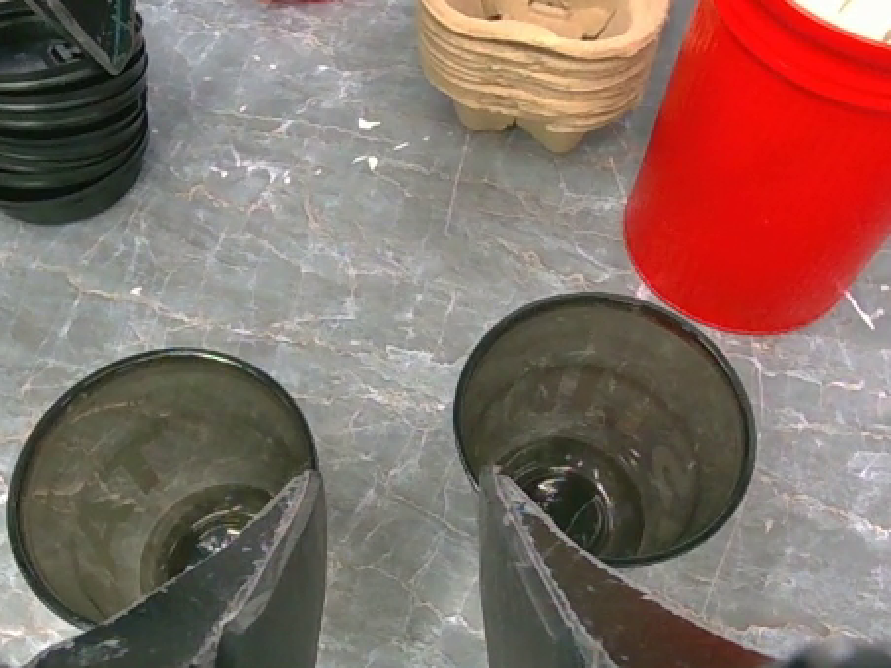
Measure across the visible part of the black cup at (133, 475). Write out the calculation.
Physical size ≈ 8.6 cm
Opposite edges: (14, 554), (275, 383)
Size in the image = √((275 - 14)² + (554 - 383)²) = 312 px
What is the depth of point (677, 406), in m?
0.29
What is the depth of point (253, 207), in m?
0.41
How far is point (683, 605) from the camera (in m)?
0.32
